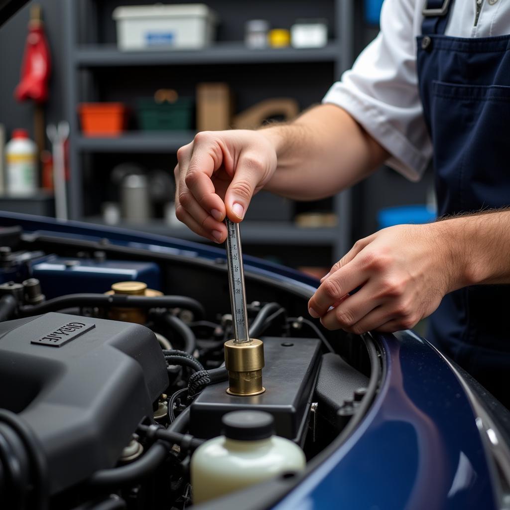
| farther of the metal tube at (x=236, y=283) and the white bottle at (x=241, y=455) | The metal tube |
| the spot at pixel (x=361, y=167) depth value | 148.2 centimetres |
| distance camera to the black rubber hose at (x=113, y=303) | 107.8 centimetres |
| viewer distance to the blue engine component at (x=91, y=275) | 119.3 centimetres |
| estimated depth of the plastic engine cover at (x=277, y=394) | 87.7 centimetres |
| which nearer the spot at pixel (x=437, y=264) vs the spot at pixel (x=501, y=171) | The spot at pixel (x=437, y=264) |
